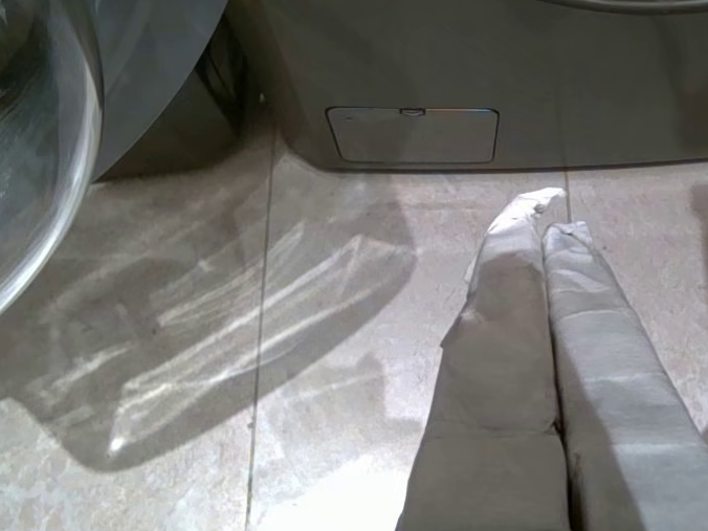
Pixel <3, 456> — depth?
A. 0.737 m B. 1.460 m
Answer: A
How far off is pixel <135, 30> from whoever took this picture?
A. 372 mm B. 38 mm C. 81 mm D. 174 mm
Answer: A
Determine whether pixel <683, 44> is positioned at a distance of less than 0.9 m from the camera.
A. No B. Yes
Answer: B
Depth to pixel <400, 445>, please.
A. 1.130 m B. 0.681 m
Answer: B
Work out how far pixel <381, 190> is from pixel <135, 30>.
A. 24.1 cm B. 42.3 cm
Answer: B
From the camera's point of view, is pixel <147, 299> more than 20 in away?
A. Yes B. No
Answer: A
